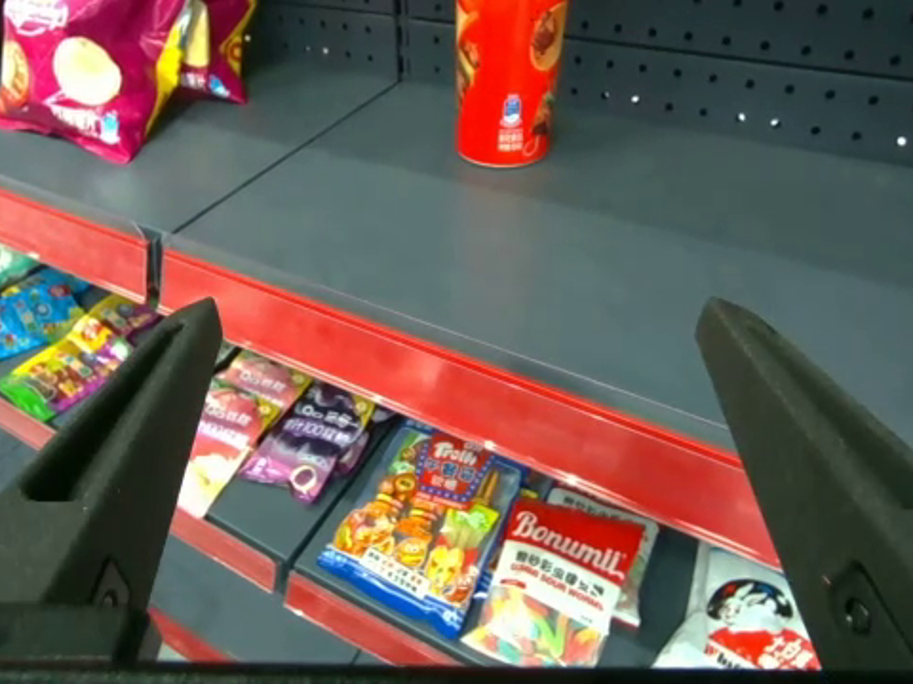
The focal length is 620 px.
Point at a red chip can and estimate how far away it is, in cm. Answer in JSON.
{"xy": [508, 29], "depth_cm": 36.4}
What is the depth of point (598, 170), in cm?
42.5
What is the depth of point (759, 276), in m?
0.333
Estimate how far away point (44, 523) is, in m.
0.074
